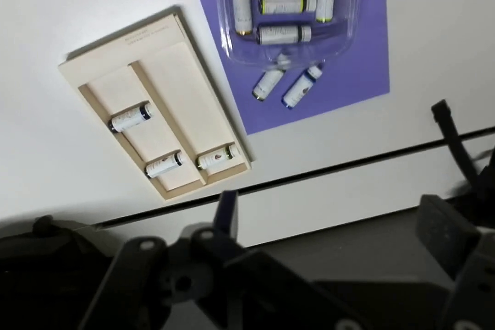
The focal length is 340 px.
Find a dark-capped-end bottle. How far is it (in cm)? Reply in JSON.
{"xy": [129, 118], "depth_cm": 52.6}
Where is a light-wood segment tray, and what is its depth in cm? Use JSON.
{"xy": [104, 62], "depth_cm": 47.0}
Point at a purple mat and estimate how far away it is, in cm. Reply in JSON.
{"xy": [360, 78], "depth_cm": 55.2}
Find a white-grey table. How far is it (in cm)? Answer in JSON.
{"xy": [22, 119], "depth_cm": 52.5}
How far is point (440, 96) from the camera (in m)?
0.593
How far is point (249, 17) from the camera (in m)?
0.462
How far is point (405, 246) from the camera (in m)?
0.732
